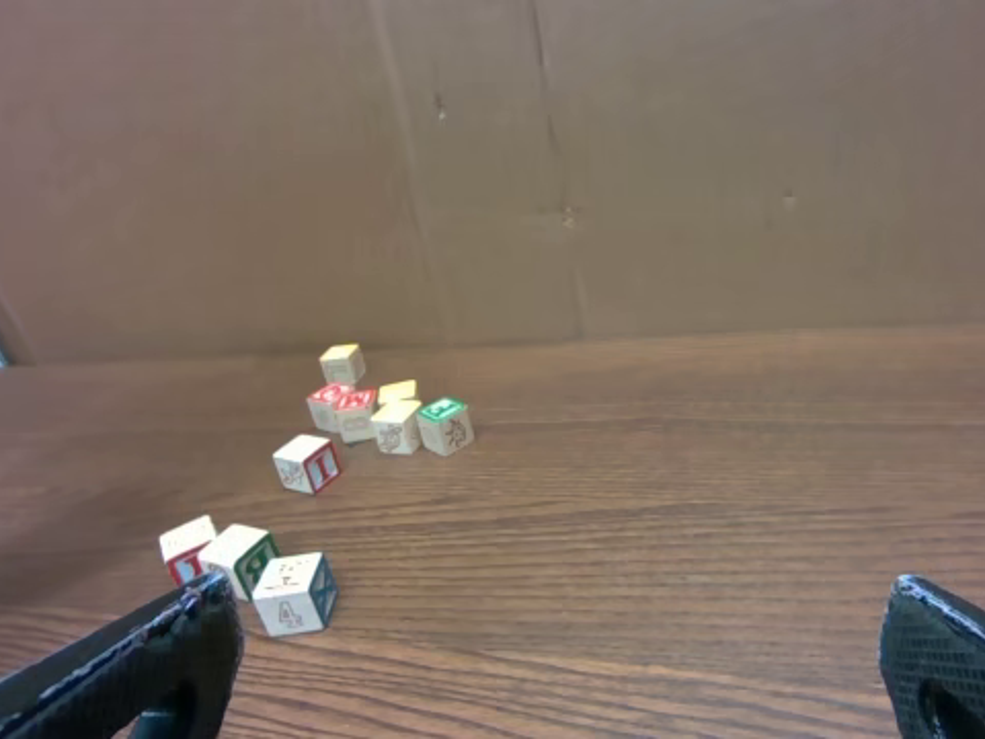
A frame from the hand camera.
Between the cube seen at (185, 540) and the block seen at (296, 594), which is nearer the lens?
The block
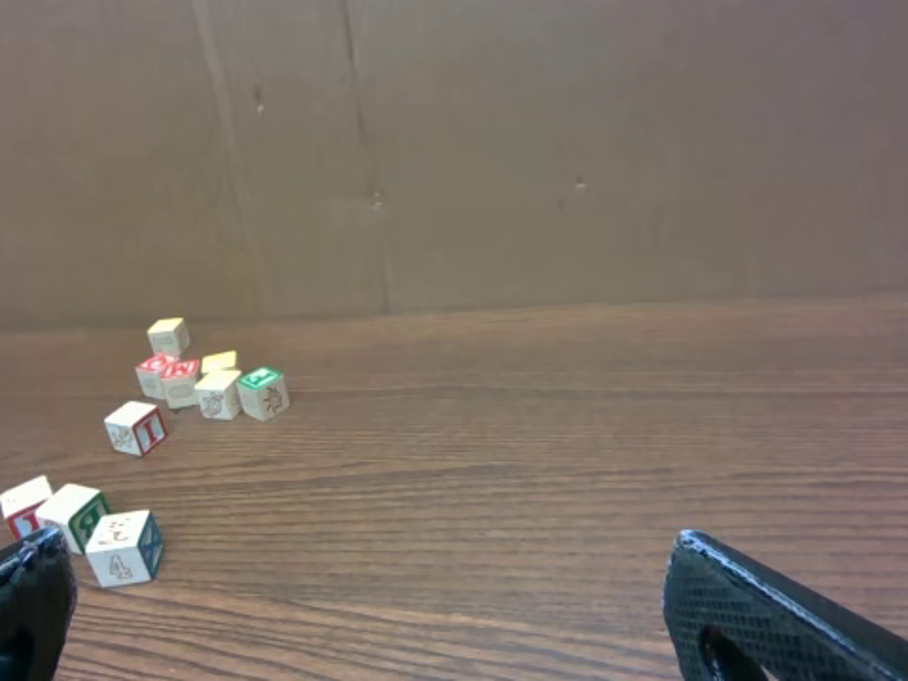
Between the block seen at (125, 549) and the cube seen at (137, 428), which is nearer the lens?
The block
